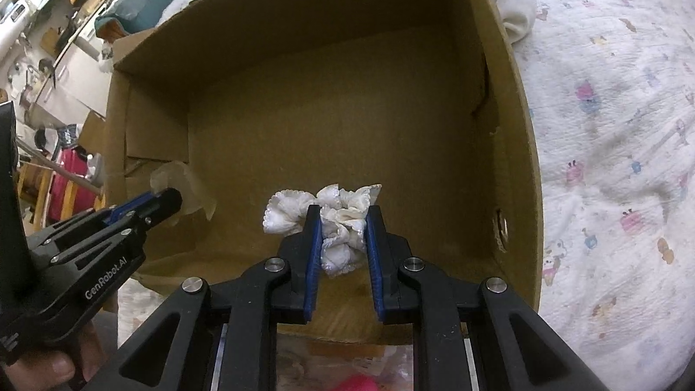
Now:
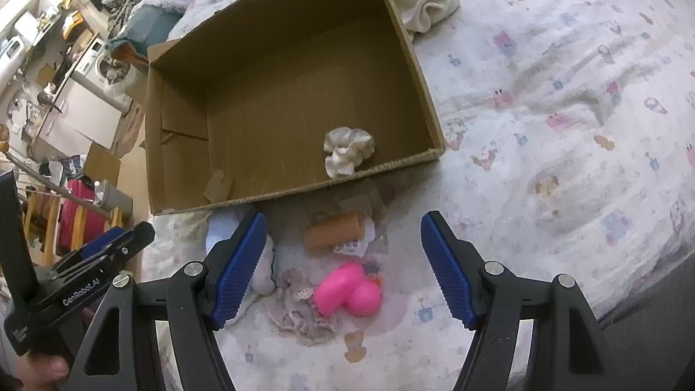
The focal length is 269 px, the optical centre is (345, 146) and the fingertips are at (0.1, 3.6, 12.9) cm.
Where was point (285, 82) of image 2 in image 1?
[293, 104]
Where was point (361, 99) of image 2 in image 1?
[400, 151]
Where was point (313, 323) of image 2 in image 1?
out of view
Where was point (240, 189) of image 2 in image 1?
[225, 232]
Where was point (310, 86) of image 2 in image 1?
[328, 116]
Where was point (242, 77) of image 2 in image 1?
[236, 87]
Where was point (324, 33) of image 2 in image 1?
[356, 41]
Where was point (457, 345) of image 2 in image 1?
out of view
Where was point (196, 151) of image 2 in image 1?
[170, 179]
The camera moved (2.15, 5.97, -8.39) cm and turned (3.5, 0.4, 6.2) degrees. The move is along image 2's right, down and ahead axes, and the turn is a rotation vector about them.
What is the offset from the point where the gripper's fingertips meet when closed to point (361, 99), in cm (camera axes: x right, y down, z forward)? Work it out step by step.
In image 1: (400, 151)
Lens distortion: small
With the camera's turn undone = (400, 151) rotated by (-3.5, -0.4, -6.2) degrees = (399, 162)
Parallax in y = 162 − 99 = 63 px
Pixels from centre = 162 − 146 = 16 px
Depth = (focal length × move down − pixels from centre × move ahead) / parallax = (269 × 5.97 − 16 × (-8.39)) / 63 = (1605.93 − (-134.24)) / 63 = 1740.17 / 63 = 27.6 cm
Right of the camera = (x − centre x) × depth / focal length = (361 − 345) × 27.6 / 269 = 1.6 cm
Down from the camera = (y − centre y) × depth / focal length = (99 − 146) × 27.6 / 269 = -4.8 cm
From the fingertips = (right, down, depth) − fingertips = (1.6, -4.8, 27.6) − (0.1, 3.6, 12.9) = (1.5, -8.4, 14.7) cm
Between the fingers? no
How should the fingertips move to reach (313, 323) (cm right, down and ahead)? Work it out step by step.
In image 1: out of view, so can't triangulate
Estimated depth ≈ 18.3 cm
Right of the camera ≈ -2.6 cm
Down from the camera ≈ 14.3 cm
From the fingertips = (right, down, depth) − fingertips = (-2.6, 14.3, 18.3) − (0.1, 3.6, 12.9) = (-2.7, 10.7, 5.4) cm
Between the fingers? no
